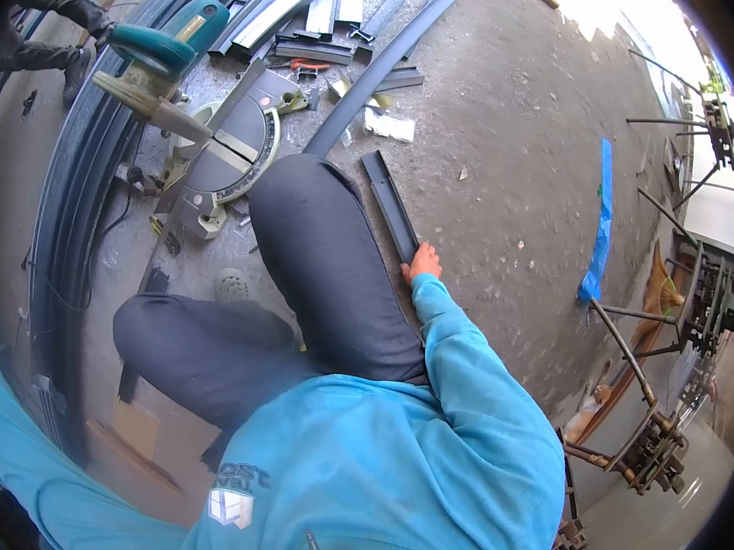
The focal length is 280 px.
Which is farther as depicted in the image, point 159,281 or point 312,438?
point 159,281

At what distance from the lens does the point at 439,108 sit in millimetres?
689

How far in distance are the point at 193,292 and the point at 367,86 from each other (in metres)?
0.734

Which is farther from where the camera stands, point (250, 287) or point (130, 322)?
point (250, 287)

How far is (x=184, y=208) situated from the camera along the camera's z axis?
58.6 cm

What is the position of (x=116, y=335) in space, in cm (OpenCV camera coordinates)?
(-37.9, 9.1, 29.6)

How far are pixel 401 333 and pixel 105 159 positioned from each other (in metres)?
0.866

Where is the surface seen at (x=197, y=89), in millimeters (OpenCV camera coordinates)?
(-465, -537, 564)

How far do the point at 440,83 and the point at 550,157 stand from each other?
456 mm

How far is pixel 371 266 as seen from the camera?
33.4 cm

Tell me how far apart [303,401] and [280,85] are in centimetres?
68.3

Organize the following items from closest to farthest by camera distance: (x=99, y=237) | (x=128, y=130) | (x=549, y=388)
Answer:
(x=128, y=130) → (x=99, y=237) → (x=549, y=388)

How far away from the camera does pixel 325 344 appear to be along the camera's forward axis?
14.25 inches

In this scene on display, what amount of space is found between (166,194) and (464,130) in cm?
81.7

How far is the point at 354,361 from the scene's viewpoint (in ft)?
1.225

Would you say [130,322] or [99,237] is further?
[99,237]

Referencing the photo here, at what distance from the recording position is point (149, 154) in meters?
0.589

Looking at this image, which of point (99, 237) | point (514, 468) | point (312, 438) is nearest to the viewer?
point (514, 468)

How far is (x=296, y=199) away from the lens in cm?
27.6

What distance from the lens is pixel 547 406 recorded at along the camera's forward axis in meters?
1.065

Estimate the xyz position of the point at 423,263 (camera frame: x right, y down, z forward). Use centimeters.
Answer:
(13.7, -2.7, 67.5)

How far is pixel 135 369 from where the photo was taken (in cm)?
30.5

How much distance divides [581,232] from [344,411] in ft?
3.484
